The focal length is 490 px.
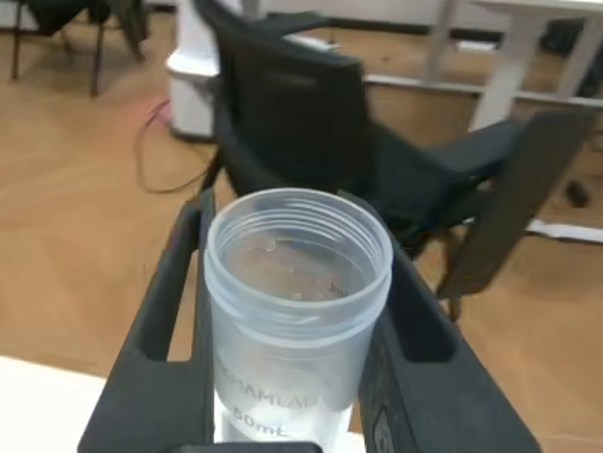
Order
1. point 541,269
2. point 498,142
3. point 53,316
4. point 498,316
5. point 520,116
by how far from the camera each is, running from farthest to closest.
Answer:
point 520,116 > point 541,269 > point 498,316 > point 53,316 > point 498,142

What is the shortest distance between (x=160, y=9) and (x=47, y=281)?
2.172 metres

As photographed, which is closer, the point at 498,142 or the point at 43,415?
the point at 43,415

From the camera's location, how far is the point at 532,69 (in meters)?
2.629

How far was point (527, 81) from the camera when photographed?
8.248 feet

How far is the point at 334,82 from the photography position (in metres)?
0.614

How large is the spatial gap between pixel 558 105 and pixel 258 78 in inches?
77.30

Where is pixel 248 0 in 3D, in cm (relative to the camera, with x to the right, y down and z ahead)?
(-17.5, -73.0, 157.7)

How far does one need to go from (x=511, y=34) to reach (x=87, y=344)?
50.63 inches

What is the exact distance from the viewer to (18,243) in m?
1.366

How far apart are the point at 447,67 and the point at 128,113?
1.577 meters

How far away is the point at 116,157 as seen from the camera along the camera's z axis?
1736 mm

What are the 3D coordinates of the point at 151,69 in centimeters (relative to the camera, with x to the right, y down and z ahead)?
(-72.5, -75.8, 228.8)

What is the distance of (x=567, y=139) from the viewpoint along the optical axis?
76.4 cm

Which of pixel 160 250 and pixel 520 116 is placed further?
pixel 520 116

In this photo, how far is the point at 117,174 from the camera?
5.470 ft

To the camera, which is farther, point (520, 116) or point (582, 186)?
point (520, 116)

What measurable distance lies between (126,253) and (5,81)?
52.17 inches

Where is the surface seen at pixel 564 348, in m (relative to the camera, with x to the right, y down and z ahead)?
(0.648, 0.306, 1.315)

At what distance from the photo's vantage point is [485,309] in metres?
1.386

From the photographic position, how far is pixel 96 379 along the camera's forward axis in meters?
0.339

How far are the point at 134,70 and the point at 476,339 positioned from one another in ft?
6.143

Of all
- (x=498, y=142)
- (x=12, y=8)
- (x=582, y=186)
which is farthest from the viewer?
(x=12, y=8)
